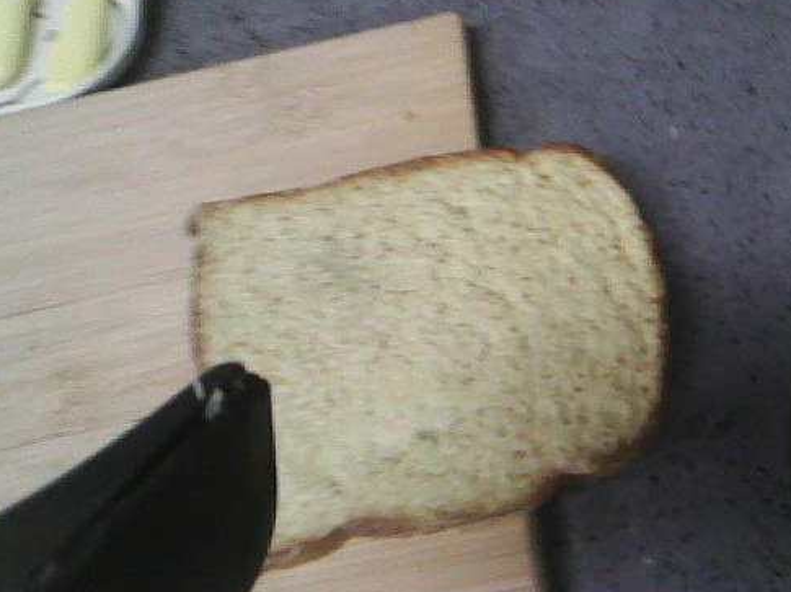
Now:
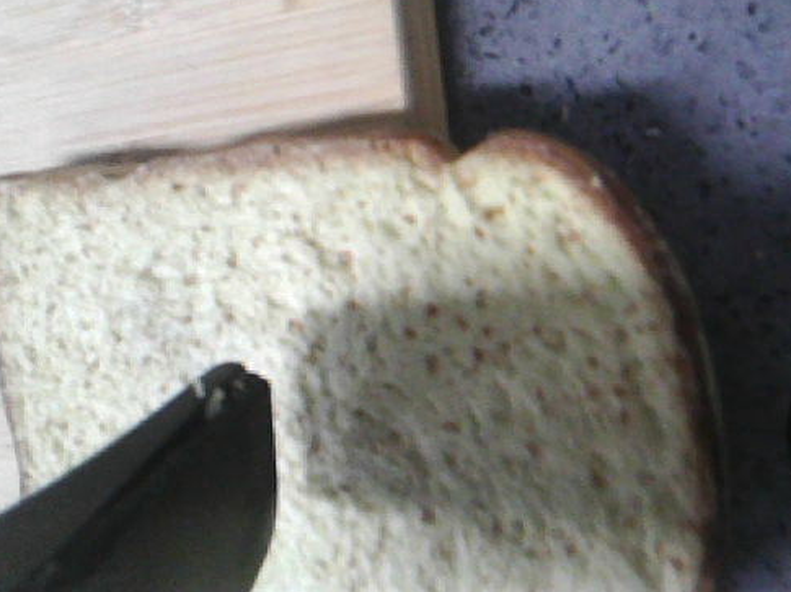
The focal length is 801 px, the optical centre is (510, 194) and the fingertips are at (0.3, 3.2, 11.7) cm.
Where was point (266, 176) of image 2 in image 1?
[418, 174]
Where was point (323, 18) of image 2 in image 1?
[430, 123]
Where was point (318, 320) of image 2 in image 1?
[446, 240]
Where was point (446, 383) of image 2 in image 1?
[524, 258]
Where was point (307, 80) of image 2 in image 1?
[421, 149]
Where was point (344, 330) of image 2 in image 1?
[462, 243]
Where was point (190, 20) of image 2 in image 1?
[341, 130]
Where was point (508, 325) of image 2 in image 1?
[556, 225]
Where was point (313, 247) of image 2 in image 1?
[445, 205]
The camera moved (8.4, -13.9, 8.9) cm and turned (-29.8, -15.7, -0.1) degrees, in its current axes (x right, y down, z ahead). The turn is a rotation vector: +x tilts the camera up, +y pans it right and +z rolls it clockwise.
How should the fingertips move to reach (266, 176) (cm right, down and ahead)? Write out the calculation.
Match in image 1: (418, 174)
Lens distortion: small
Corrected for the turn = (418, 174) rotated by (29.8, 15.7, 0.1) degrees = (648, -297)
Disparity in y = -297 - 176 = -473 px
Pixels from centre = -297 - 194 = -491 px
Depth = (focal length * move down - pixels from centre * move ahead) / disparity = (801 * (-13.9) - (-491) * 8.9) / (-473) = (-11133.9 - (-4369.9)) / (-473) = -6764 / (-473) = 14.3 cm
Right of the camera = (x - centre x) * depth / focal length = (266 - 510) * 14.3 / 801 = -4.4 cm
Down from the camera = (y - centre y) * depth / focal length = (176 - 194) * 14.3 / 801 = -0.3 cm
From the fingertips = (right, down, depth) - fingertips = (-4.4, -0.3, 14.3) - (0.3, 3.2, 11.7) = (-4.7, -3.5, 2.6) cm
Between the fingers? no
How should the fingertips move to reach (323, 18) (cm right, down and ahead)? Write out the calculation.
Match in image 1: (430, 123)
Lens distortion: small
Corrected for the turn = (430, 123) rotated by (29.8, 15.7, 0.1) degrees = (664, -371)
Disparity in y = -371 - 18 = -389 px
Pixels from centre = -371 - 194 = -565 px
Depth = (focal length * move down - pixels from centre * move ahead) / disparity = (801 * (-13.9) - (-565) * 8.9) / (-389) = (-11133.9 - (-5028.5)) / (-389) = -6105.4 / (-389) = 15.7 cm
Right of the camera = (x - centre x) * depth / focal length = (323 - 510) * 15.7 / 801 = -3.7 cm
Down from the camera = (y - centre y) * depth / focal length = (18 - 194) * 15.7 / 801 = -3.4 cm
From the fingertips = (right, down, depth) - fingertips = (-3.7, -3.4, 15.7) - (0.3, 3.2, 11.7) = (-4.0, -6.6, 4.0) cm
Between the fingers? no
